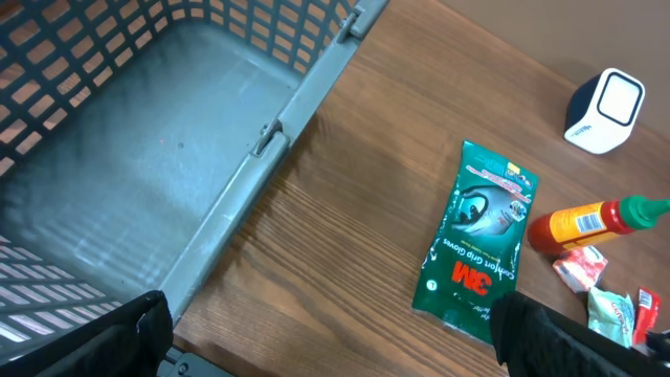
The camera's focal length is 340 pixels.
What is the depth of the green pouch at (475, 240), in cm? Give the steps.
Actual span ≈ 12.5 cm
Opposite edges: (439, 228), (518, 255)
Span in pixels = sqrt((518 - 439)^2 + (255 - 228)^2) = 83 px
Depth = focal length * actual span / span in pixels = 340 * 12.5 / 83 = 51.2 cm
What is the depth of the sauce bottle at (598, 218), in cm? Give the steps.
Actual span ≈ 4.9 cm
Opposite edges: (594, 203), (605, 240)
Span in pixels = sqrt((605 - 594)^2 + (240 - 203)^2) = 39 px
Depth = focal length * actual span / span in pixels = 340 * 4.9 / 39 = 42.7 cm
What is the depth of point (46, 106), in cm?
36.9
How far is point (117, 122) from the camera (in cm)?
41.3
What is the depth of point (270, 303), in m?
0.412
